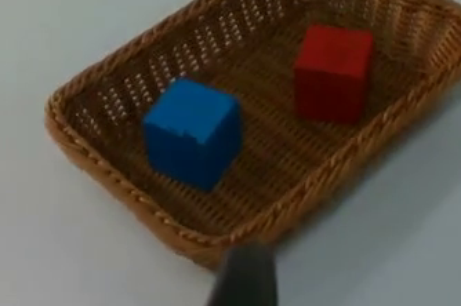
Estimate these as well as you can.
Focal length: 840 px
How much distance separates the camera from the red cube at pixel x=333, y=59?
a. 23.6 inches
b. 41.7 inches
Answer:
a
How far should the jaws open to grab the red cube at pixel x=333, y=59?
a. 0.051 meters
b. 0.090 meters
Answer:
a
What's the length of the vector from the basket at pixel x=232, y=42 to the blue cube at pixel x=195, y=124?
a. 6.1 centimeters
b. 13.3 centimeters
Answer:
b
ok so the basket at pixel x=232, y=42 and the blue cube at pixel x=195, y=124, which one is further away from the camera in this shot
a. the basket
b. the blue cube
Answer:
a
